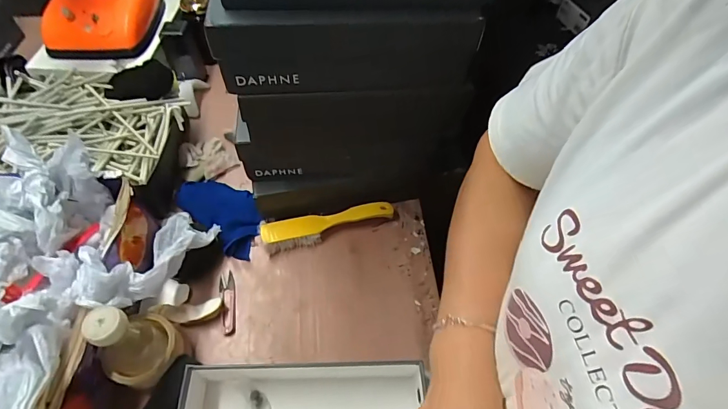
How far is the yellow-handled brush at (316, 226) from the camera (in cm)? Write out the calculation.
Edge pixels: (261, 240), (394, 208)
Physical size parallel to the image plane ≈ 23.5 cm
Size in the image = √((394 - 261)² + (240 - 208)²) = 137 px
Focal length ≈ 400 px
Depth = focal length · physical size / size in the image = 400 · 23.5 / 137 = 68.6 cm
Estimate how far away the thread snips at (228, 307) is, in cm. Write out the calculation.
Edge pixels: (226, 271), (230, 335)
Physical size parallel to the image plane ≈ 10.2 cm
Size in the image = √((230 - 226)² + (335 - 271)²) = 64 px
Depth = focal length · physical size / size in the image = 400 · 10.2 / 64 = 63.7 cm
